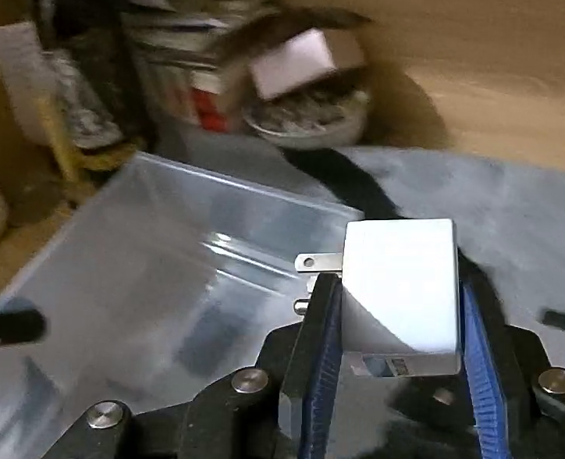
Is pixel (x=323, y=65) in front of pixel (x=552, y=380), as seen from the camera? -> No
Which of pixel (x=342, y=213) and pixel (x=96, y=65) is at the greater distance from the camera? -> pixel (x=96, y=65)
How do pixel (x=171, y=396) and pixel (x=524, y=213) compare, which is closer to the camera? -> pixel (x=171, y=396)
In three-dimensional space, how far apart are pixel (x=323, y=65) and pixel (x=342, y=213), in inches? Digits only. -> 6.4
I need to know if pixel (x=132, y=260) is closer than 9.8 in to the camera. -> No
